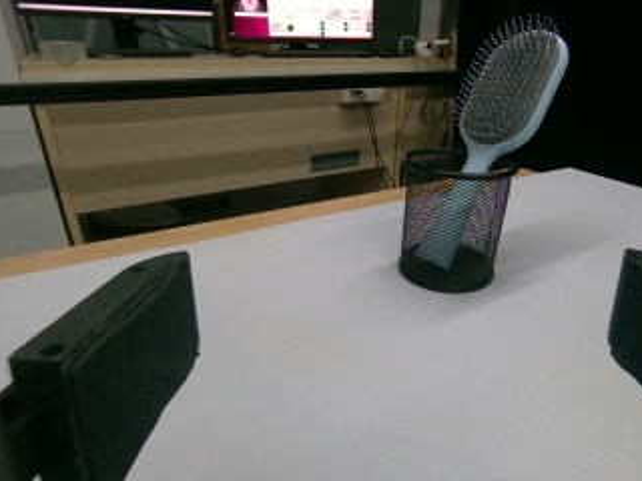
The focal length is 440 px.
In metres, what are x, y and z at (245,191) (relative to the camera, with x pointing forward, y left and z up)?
(1.764, 0.294, 0.196)

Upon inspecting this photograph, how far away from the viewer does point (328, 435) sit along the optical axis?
0.721 ft

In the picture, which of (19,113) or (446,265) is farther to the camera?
(19,113)

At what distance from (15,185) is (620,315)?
1.444 m

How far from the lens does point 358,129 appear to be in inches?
64.91

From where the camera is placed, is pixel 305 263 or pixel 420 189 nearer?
pixel 420 189

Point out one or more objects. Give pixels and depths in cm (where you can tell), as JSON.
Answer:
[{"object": "light blue hairbrush", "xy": [510, 91], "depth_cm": 33.2}, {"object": "black mesh cup", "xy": [454, 219]}]

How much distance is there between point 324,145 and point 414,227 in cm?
132.4

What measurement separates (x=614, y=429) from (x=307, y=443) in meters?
0.158

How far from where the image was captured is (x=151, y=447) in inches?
8.57

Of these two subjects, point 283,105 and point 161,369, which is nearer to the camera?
point 161,369

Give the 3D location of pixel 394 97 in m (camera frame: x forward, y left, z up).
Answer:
(1.652, -0.284, 0.551)

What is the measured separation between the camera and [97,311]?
0.224ft

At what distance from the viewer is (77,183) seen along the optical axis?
131.7cm

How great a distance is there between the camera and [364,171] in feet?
5.870

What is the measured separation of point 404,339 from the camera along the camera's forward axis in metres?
0.287

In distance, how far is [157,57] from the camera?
154.2cm

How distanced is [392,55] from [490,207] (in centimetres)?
162.1
